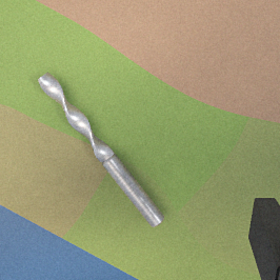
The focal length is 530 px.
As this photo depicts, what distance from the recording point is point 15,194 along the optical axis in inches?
8.84

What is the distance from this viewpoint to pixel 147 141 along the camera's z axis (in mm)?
216

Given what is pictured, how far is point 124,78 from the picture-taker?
0.21 meters

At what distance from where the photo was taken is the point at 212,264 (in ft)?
0.75

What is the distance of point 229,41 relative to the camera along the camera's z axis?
203 mm

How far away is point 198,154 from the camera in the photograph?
0.709ft

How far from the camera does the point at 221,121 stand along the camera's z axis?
0.695ft

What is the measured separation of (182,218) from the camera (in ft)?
0.73

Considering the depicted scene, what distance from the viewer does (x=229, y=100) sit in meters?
0.21
